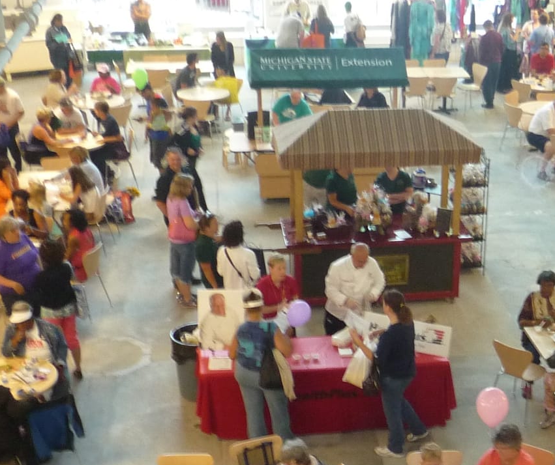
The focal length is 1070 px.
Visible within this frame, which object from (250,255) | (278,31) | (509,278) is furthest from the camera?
(278,31)

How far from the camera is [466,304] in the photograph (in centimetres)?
1241

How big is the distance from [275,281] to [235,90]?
10389 millimetres

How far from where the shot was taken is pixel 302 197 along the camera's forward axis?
13579mm

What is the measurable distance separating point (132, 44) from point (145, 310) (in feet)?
40.2

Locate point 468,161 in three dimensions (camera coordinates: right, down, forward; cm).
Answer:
(212, -79, 1182)

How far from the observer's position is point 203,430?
32.0ft

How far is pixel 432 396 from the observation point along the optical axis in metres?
9.75

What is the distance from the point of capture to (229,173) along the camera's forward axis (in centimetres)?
1742

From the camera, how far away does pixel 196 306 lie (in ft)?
41.4

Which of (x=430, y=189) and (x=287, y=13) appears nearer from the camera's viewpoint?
(x=430, y=189)

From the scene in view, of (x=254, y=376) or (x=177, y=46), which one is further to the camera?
(x=177, y=46)

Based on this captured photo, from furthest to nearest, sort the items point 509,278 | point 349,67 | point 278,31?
1. point 278,31
2. point 349,67
3. point 509,278

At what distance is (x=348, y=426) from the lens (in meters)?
9.81

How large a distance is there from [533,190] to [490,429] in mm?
7450

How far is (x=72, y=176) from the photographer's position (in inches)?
514

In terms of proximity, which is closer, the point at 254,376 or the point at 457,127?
the point at 254,376

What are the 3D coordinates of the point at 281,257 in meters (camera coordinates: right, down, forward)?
(0.05, 0.26, 10.91)

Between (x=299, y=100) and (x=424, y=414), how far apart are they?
7386mm

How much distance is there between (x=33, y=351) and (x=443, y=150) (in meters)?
5.04

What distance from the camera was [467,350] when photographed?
11.3 metres

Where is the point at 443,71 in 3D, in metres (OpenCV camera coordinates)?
(3.27, -3.15, 21.13)

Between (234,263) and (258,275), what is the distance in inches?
13.6
